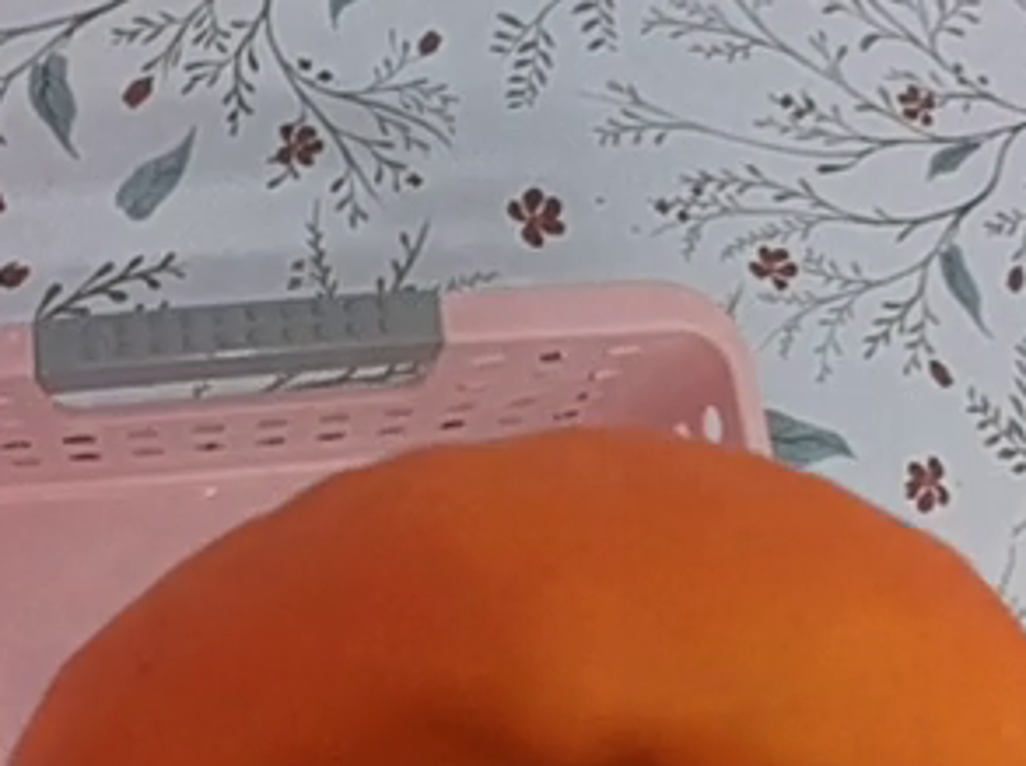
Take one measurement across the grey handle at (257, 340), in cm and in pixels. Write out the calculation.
Real span ≈ 7.9 cm
Edge pixels: (37, 356), (442, 328)
Apparent span = √((442 − 37)² + (356 − 328)²) = 406 px
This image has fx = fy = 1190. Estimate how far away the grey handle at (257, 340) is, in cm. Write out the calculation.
Depth = focal length × real span / apparent span = 1190 × 7.9 / 406 = 23.2 cm
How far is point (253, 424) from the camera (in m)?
0.261
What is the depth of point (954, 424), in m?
0.358
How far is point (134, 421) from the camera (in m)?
0.243
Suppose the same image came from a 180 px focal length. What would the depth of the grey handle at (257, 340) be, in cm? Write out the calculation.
Depth = focal length × real span / apparent span = 180 × 7.9 / 406 = 3.5 cm
